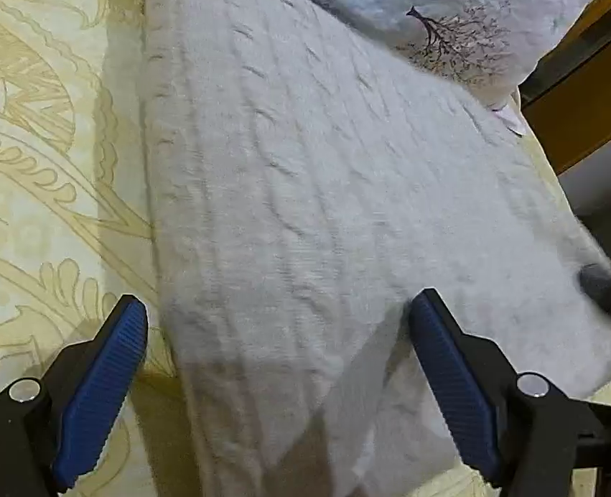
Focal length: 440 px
i need the depth for point column 53, row 109
Tell me briefly.
The scene depth at point column 53, row 109 is 136 mm.
Checking: how far is point column 1, row 57 from point column 574, row 71? Answer in a sentence.
Measured in 3D, the distance from point column 1, row 57 to point column 574, row 71 is 1806 mm.
I'm wondering how far point column 51, row 220 is from point column 53, row 109. Answer in a sentence.
The direct distance between point column 53, row 109 and point column 51, row 220 works out to 45 mm.
Work out how far point column 474, row 421 is from the camera's viewpoint. Answer in a sentence.
The range from the camera to point column 474, row 421 is 80 mm.
Is the separation between point column 574, row 71 and the camera under 600 mm? Yes or no?
No.
Estimate the camera's range to point column 367, row 381. Answer in a sentence.
From where the picture was taken, point column 367, row 381 is about 120 mm away.
Please tell me the depth of point column 51, row 220 as seen from the camera. Answer in a sentence.
Seen from the camera, point column 51, row 220 lies at a depth of 123 mm.
How far from point column 367, row 381 is point column 250, row 329? Answer in a sentence.
Measured in 3D, the distance from point column 250, row 329 to point column 367, row 381 is 37 mm.
